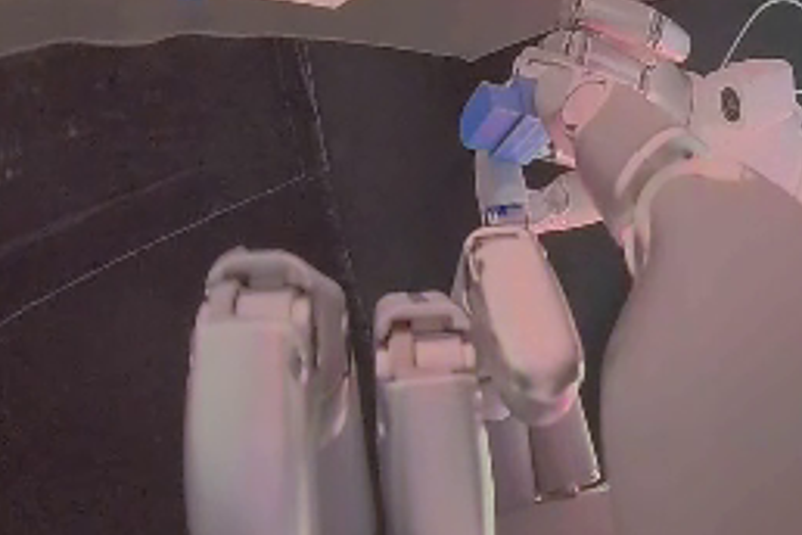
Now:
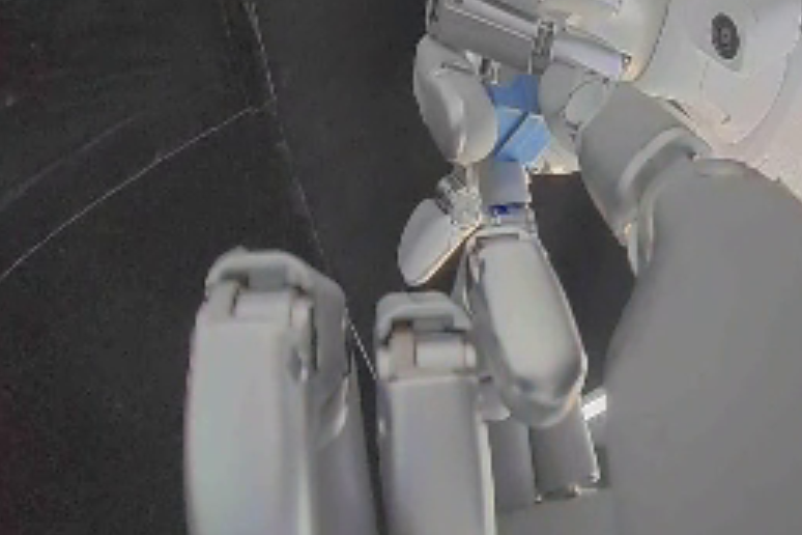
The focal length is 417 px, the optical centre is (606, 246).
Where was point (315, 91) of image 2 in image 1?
[365, 165]
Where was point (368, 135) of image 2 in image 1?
[414, 211]
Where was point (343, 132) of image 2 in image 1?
[390, 206]
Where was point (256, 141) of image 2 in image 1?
[307, 207]
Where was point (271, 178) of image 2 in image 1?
[320, 243]
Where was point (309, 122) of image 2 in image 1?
[358, 194]
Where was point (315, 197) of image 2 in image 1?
[360, 265]
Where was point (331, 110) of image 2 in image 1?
[379, 184]
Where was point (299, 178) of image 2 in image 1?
[346, 246]
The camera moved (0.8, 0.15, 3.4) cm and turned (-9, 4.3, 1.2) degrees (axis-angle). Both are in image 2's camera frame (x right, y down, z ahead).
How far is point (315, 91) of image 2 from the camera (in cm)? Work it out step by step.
Same point in image 1: (365, 165)
Lens distortion: too large to triangulate
Depth ~ 74.4 cm
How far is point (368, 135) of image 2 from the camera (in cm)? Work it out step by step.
Same point in image 1: (414, 211)
Lens distortion: too large to triangulate
Depth ~ 82.8 cm
